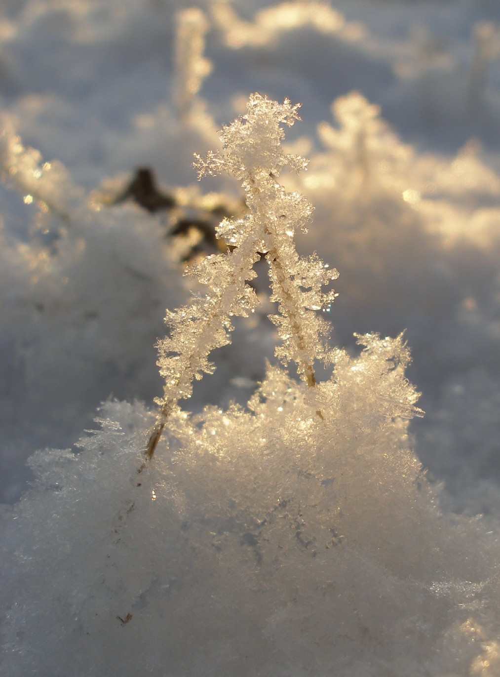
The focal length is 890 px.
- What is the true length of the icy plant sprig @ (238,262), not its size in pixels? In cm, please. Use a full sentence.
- The span of the icy plant sprig @ (238,262) along its longest direction is 6.0 centimetres.
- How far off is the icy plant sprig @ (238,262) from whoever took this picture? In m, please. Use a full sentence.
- The icy plant sprig @ (238,262) is at a depth of 0.137 metres.
